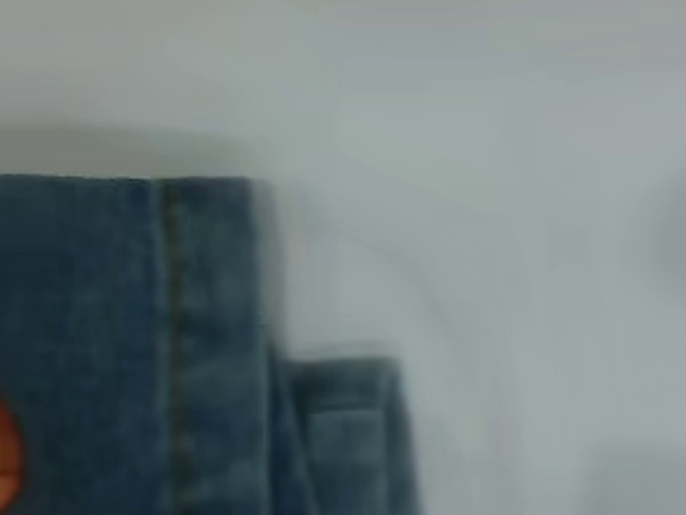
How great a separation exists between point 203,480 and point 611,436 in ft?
0.27

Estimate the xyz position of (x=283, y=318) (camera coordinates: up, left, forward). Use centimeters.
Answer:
(-1.3, 1.2, 29.6)

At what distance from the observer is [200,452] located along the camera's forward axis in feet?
0.91

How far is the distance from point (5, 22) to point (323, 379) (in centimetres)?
10.2

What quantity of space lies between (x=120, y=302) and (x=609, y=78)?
0.11m

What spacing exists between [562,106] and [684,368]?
58 mm

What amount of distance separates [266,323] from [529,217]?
5.8 cm

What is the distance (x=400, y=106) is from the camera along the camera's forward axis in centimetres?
29.9

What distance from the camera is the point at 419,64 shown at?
30.0 centimetres

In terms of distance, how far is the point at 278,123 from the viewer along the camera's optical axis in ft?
0.99

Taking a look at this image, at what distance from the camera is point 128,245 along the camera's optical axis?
28.7 cm

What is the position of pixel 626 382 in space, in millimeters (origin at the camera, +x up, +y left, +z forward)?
(-25, -57, 288)

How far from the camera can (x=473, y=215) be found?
0.29 metres

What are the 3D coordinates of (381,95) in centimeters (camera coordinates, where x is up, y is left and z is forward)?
(3.3, -0.8, 30.0)

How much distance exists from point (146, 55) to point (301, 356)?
72 millimetres

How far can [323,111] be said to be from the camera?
0.30 meters

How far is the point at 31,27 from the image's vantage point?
1.015 feet

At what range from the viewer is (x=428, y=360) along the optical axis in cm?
29.2
